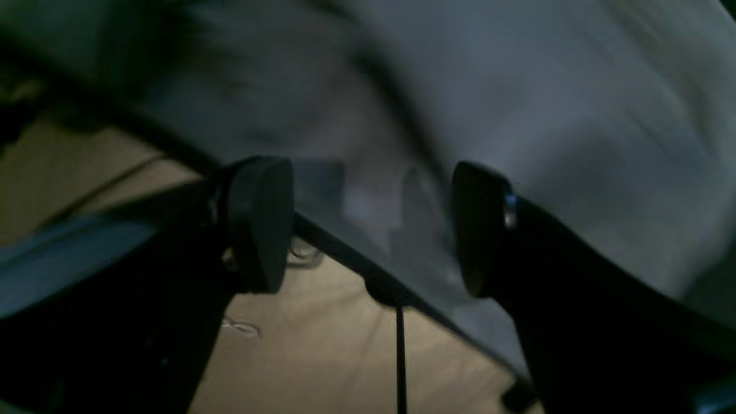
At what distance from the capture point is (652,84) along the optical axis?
14.7 cm

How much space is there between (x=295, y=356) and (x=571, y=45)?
122.5 centimetres

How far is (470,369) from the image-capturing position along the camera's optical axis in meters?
1.11

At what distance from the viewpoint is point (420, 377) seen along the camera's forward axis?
1135 millimetres

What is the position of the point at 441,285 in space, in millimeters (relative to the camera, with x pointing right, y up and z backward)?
(43, -46, -187)

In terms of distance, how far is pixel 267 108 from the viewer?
0.542 feet

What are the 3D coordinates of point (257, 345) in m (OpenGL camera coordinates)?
(-0.399, -0.499, -1.137)

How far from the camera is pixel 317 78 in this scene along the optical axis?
0.16 metres

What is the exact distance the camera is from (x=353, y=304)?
1.06 metres

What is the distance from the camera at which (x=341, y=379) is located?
1161mm

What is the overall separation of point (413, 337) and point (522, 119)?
1.05 meters

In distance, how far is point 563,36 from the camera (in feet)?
0.47

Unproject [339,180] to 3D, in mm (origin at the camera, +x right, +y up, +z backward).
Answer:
(-16, 15, -174)

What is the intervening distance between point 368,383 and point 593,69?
124.4 cm

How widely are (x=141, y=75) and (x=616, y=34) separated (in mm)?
232

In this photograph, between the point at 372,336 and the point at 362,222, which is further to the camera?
the point at 372,336

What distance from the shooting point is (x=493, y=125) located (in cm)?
15.5

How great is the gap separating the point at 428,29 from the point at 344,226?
0.11 metres

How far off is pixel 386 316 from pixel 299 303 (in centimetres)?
29.5

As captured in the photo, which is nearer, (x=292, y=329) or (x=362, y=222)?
(x=362, y=222)
